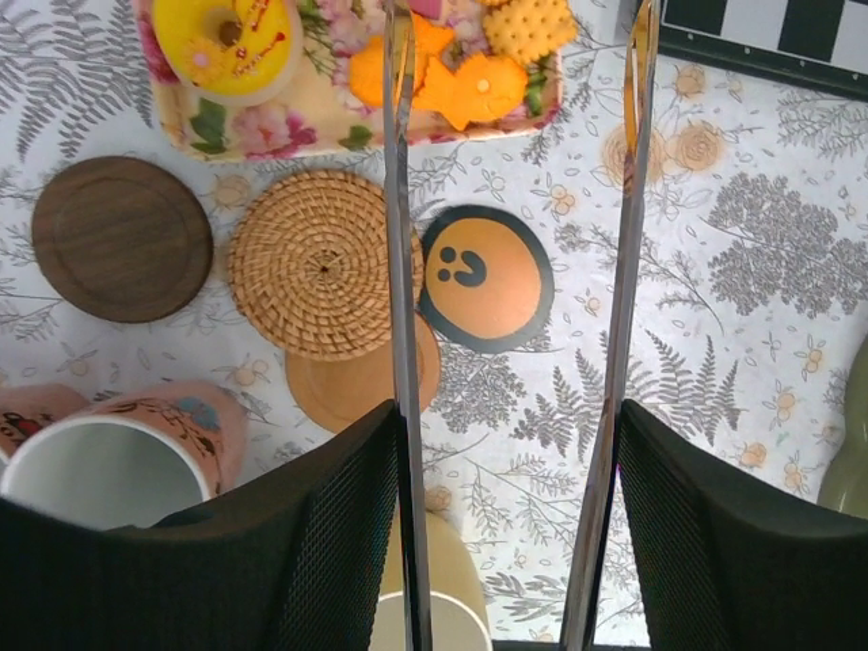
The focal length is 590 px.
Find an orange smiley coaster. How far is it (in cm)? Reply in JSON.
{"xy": [487, 288], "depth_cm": 35.3}
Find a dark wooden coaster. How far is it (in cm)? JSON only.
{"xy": [121, 229], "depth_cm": 31.1}
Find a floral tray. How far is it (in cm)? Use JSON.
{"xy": [316, 121], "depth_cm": 31.9}
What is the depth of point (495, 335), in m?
0.36
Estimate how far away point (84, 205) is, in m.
0.31
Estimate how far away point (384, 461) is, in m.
0.12
